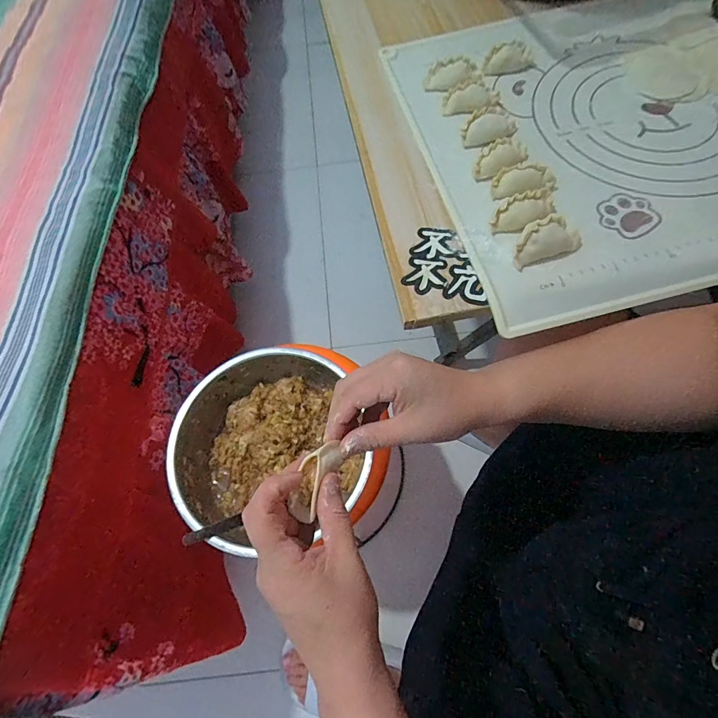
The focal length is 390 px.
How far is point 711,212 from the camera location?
33.8 cm

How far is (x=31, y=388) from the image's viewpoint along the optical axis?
375 mm

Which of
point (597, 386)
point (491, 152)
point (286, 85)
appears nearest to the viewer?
point (597, 386)

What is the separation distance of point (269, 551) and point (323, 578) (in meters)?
0.036

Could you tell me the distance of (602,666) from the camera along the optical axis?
0.331m

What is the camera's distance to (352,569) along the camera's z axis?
0.240 metres

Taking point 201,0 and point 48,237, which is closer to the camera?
point 48,237

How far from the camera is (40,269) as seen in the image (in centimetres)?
42.7

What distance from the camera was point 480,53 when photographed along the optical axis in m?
0.450

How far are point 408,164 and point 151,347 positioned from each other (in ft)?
1.415

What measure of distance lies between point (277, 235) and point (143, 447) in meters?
0.683

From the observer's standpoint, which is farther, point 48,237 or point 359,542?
point 359,542

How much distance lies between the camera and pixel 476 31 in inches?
18.35

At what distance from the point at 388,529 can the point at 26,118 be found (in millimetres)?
876

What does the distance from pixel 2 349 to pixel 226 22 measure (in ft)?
3.663

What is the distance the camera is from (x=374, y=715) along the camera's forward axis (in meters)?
0.213

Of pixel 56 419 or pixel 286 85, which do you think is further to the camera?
pixel 286 85

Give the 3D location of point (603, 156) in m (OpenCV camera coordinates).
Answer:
(0.237, -0.196, 0.374)

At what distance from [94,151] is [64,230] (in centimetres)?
14.0

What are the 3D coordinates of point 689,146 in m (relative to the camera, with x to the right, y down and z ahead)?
(0.319, -0.204, 0.372)

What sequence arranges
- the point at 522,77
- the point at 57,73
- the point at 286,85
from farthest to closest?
the point at 286,85 → the point at 57,73 → the point at 522,77

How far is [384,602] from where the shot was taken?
69.3cm

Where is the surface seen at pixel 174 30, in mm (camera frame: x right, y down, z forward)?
(-378, -670, 787)
